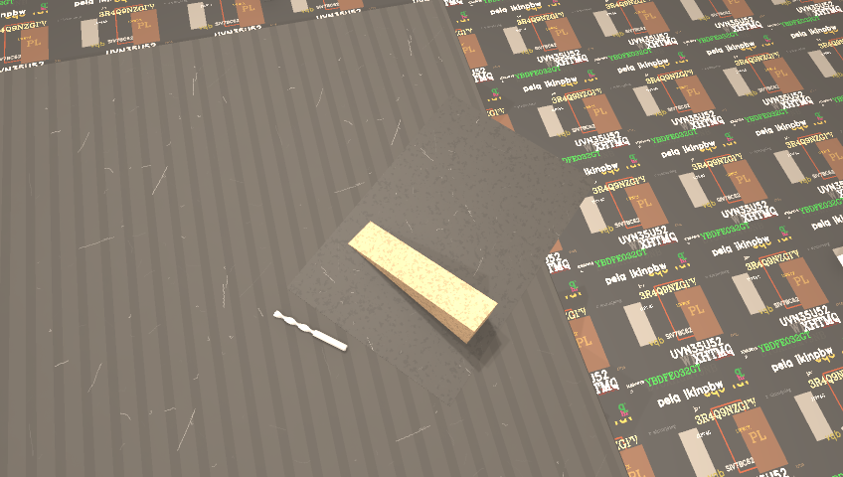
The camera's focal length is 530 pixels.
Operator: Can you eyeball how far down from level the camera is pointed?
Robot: 67 degrees
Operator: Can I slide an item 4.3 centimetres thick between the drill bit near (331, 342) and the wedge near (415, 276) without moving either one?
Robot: Yes
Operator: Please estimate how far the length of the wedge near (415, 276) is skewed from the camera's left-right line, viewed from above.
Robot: 41 degrees
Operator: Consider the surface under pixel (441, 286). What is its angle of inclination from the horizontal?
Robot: 18 degrees
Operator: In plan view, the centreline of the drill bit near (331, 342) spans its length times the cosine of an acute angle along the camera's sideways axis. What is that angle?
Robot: 25 degrees
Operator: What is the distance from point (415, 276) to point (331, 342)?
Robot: 11.9 centimetres
